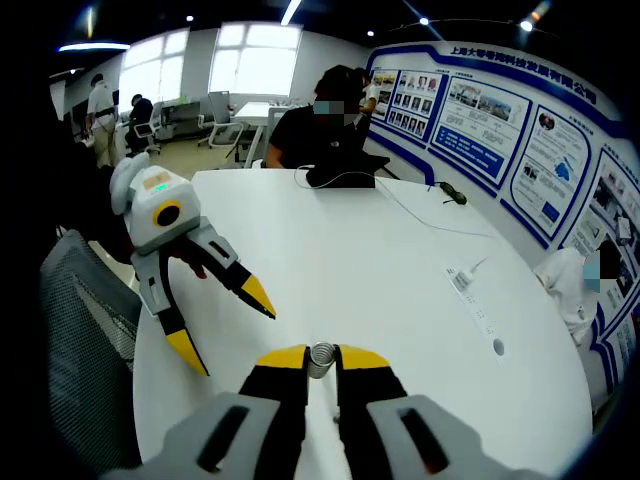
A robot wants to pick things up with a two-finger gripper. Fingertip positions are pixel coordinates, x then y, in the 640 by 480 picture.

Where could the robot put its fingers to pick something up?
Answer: [[451, 274], [469, 292]]

